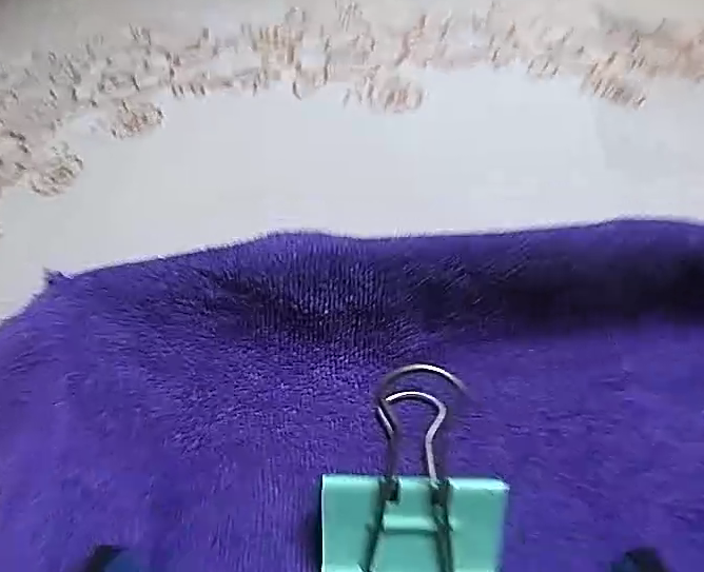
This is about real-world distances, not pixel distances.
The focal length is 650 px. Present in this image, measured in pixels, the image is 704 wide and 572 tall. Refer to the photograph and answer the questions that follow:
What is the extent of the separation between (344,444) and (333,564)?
34 mm

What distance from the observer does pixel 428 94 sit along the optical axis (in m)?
0.28

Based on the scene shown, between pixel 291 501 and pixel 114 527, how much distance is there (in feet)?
0.15

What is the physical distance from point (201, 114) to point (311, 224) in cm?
9.2

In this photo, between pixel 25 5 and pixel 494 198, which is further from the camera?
pixel 25 5

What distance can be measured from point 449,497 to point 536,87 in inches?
8.63

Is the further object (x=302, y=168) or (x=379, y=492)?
(x=302, y=168)

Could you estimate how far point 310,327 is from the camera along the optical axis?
0.561ft

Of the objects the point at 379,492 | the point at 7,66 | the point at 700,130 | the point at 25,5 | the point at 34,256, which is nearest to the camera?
the point at 379,492

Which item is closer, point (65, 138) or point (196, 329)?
point (196, 329)

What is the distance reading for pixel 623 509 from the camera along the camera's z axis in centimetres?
14.9

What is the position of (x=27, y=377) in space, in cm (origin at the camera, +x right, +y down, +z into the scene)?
(-8.0, 2.0, 14.4)

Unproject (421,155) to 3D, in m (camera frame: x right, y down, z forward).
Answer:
(0.027, -0.052, 0.253)

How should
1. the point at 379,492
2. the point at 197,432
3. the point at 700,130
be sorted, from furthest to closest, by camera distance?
the point at 700,130, the point at 197,432, the point at 379,492

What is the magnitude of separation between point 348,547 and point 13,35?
162.9 cm

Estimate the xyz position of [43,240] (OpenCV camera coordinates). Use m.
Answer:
(-0.118, -0.020, 0.229)

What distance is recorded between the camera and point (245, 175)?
247mm

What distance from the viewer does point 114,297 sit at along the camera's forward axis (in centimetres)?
16.1

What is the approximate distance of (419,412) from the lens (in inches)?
6.65

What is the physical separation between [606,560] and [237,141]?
208 millimetres

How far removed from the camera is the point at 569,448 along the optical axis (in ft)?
0.53

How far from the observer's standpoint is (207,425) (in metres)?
0.16

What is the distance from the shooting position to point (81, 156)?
0.26m
